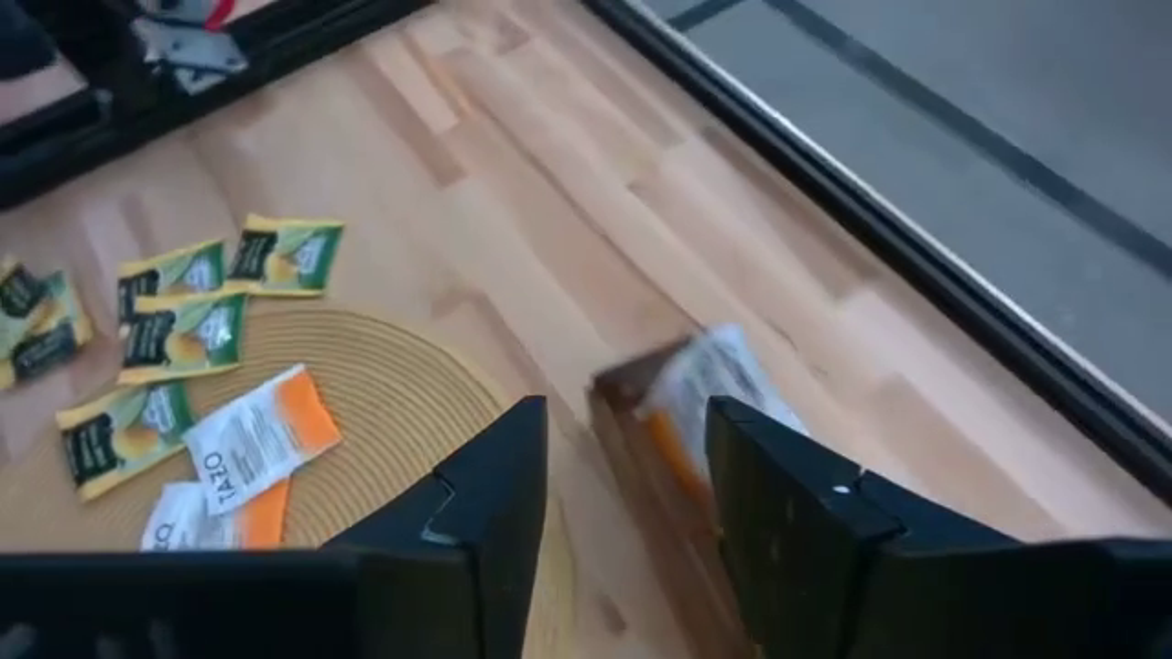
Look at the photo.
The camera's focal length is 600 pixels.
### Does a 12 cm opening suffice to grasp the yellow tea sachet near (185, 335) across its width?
Yes

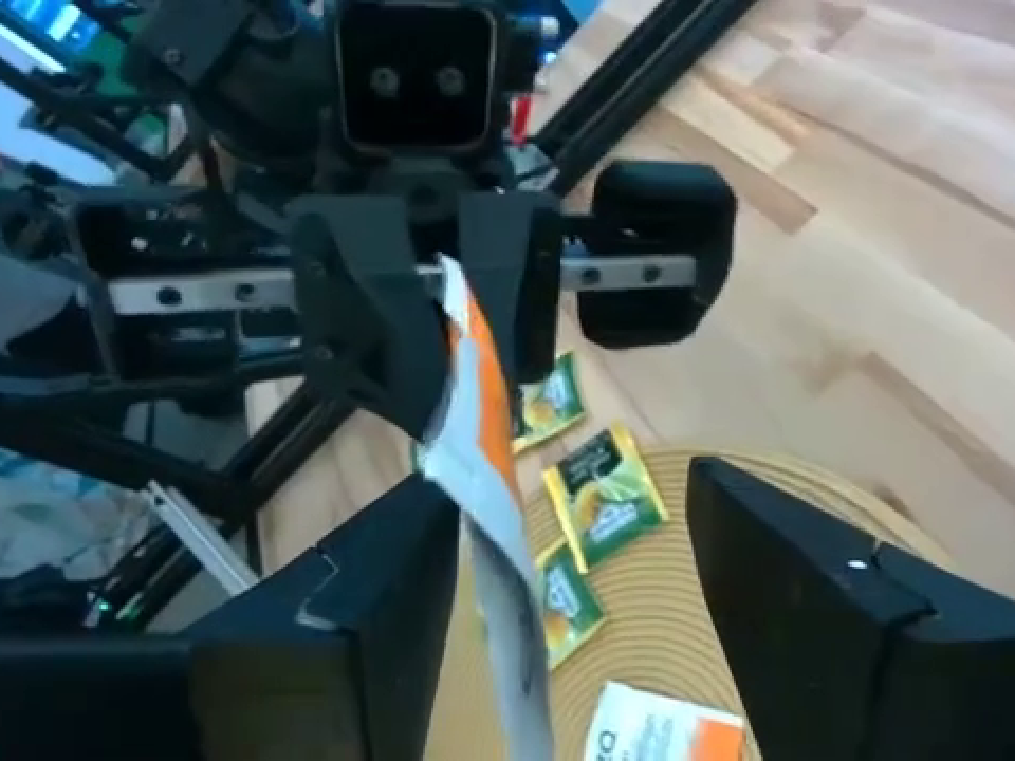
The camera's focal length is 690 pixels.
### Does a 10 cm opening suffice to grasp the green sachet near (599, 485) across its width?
Yes

